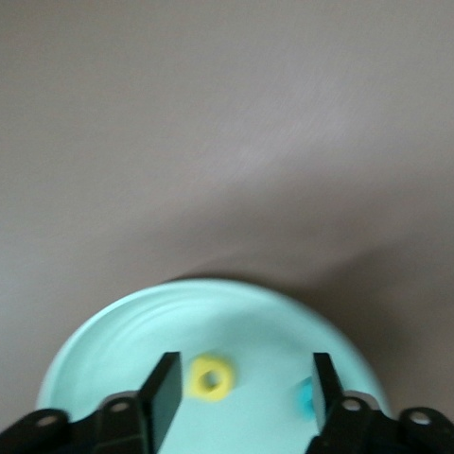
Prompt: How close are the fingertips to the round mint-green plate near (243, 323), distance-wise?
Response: About 48 mm straight-line.

